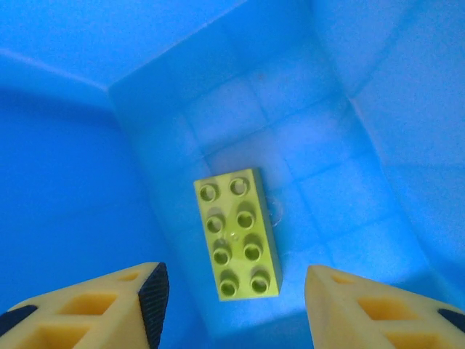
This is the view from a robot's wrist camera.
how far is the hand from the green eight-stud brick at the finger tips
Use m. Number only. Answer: 0.052
